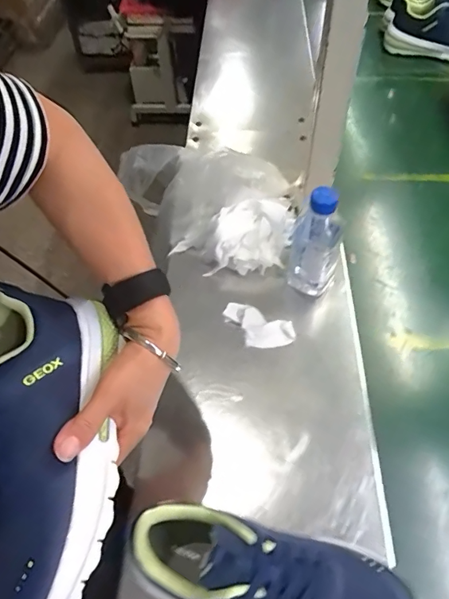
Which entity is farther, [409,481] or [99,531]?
[409,481]

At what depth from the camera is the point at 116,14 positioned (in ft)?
5.68

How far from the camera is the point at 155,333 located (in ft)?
1.15

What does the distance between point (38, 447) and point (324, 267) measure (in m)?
0.40

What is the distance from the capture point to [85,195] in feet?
1.18

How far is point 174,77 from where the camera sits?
6.272ft

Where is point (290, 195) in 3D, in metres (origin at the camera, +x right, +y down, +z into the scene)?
(0.104, -0.163, 0.694)

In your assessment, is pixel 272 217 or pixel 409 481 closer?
pixel 272 217

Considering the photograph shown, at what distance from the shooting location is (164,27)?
1.72 metres

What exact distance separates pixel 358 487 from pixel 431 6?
40.43 inches

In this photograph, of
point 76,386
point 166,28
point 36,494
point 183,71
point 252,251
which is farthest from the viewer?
point 183,71

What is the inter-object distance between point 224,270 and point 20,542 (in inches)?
17.88

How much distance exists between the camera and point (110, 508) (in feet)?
0.98

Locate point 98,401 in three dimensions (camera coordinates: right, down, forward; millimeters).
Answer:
(-90, 73, 317)

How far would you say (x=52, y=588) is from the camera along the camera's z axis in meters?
0.27

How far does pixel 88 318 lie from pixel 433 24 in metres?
1.04

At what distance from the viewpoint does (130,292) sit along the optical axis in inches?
13.76

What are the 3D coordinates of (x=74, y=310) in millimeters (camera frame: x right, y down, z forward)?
(-128, 9, 375)

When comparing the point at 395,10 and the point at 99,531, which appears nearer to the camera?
the point at 99,531

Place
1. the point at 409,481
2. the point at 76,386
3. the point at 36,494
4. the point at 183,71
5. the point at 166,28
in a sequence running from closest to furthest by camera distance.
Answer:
the point at 36,494 → the point at 76,386 → the point at 409,481 → the point at 166,28 → the point at 183,71

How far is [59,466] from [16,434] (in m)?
0.04

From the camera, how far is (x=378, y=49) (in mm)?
1102

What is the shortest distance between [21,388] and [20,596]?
0.13m
